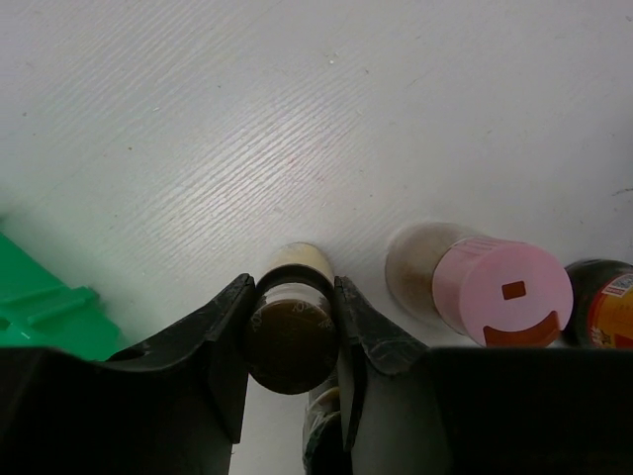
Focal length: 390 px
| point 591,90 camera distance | 10.1 inches |
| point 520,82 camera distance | 10.1 inches |
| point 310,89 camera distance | 10.0 inches |
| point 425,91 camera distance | 10.0 inches |
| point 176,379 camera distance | 2.6 inches |
